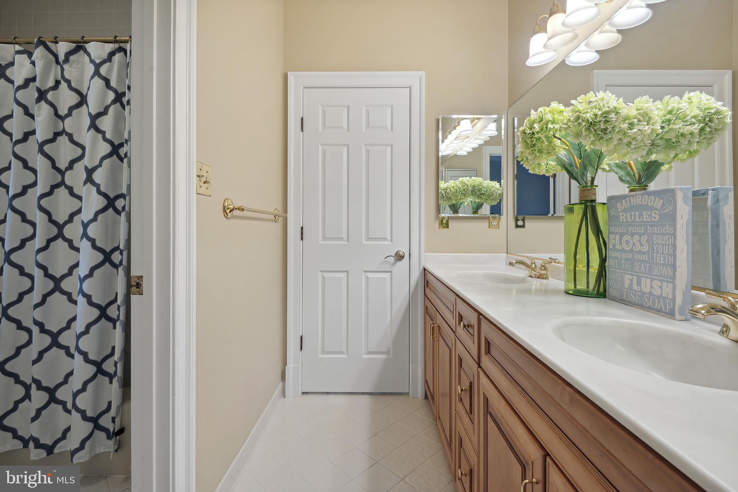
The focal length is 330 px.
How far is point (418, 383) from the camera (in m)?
2.139
